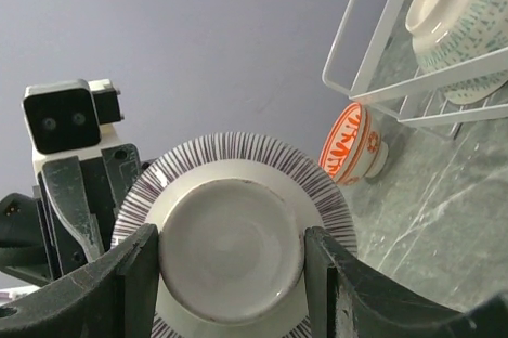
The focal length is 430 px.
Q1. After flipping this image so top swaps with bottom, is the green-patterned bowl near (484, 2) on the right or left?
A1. right

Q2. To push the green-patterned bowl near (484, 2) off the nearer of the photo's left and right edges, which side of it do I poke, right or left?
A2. left

